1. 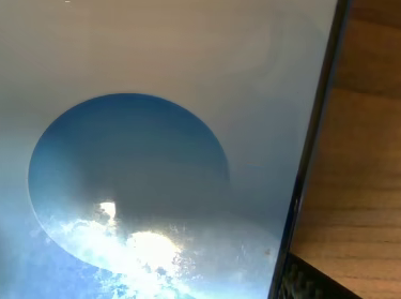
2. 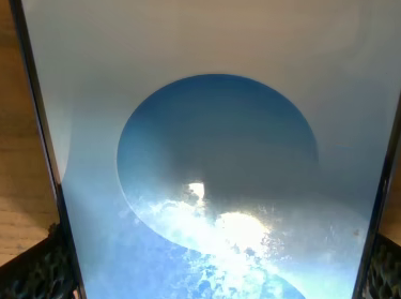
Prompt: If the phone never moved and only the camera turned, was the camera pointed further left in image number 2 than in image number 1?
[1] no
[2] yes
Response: 2

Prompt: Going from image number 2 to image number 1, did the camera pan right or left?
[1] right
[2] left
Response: 1

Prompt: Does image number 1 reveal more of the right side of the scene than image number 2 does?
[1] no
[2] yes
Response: 2

